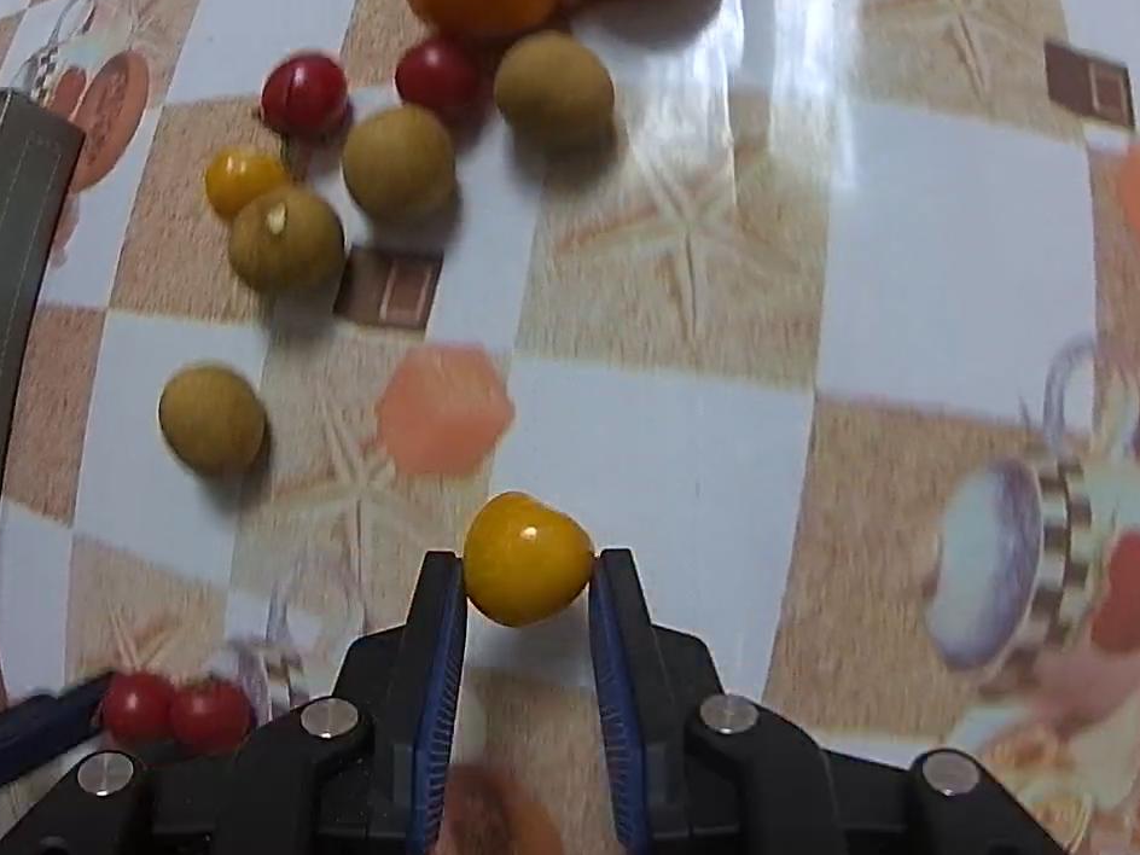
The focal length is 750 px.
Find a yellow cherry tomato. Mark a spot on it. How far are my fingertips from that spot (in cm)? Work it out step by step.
Where the fingertips would meet: at (530, 595), depth: about 12.9 cm
Yellow cherry tomato: at (525, 557), depth: about 11.4 cm
Ahead = object depth - fingertip depth = 11.4 - 12.9 = -1.5 cm
Right of the fingertips: about -0.1 cm
Down from the fingertips: about -1.1 cm
Straight-line distance = sqrt(ahead^2 + right^2 + down^2) = sqrt((-1.5)^2 + (-0.1)^2 + (-1.1)^2) = 1.9 cm
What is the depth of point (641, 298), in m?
0.152
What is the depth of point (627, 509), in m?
0.146
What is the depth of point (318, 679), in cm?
16.1
